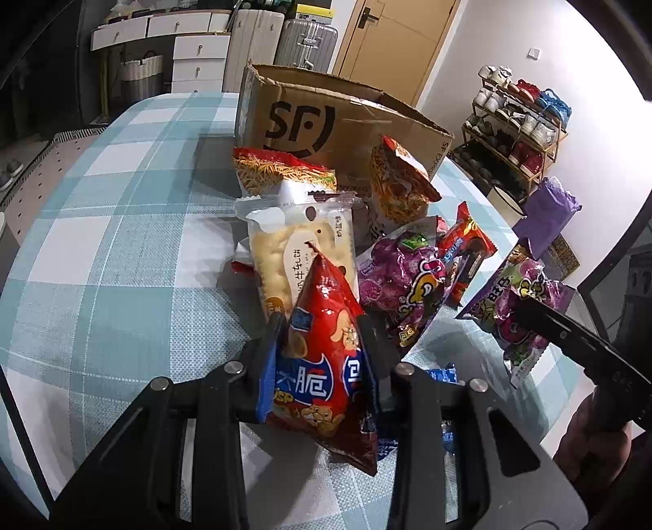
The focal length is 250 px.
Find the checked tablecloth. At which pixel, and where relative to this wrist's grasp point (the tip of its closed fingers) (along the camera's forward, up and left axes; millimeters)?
[122, 244], offset (17, 44, 152)

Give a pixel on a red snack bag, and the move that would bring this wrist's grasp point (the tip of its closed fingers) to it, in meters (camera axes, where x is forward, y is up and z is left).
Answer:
(326, 359), offset (-0.044, -0.003, -0.002)

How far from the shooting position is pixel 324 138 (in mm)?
177

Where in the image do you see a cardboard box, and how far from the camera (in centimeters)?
(338, 118), 16.6 centimeters

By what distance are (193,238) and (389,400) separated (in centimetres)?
17.0

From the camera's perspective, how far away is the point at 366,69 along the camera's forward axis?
69.31 inches

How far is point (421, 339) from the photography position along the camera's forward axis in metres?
0.170

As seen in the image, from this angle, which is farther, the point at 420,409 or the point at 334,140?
the point at 334,140

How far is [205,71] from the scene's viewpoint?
110.9 cm

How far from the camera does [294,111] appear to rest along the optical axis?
0.506ft

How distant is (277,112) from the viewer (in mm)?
152

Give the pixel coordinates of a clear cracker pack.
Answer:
(285, 244)

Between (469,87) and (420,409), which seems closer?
(420,409)

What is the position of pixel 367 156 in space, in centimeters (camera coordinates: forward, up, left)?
(19.9, 8.6, -4.0)

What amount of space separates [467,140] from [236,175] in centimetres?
197.9

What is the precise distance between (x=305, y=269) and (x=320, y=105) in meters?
0.120

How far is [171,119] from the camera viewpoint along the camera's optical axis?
298 mm

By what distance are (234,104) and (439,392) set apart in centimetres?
50.0

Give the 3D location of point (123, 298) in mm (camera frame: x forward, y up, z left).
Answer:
(124, -27, 128)

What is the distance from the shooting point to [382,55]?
166.1cm

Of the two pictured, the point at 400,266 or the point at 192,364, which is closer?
the point at 192,364
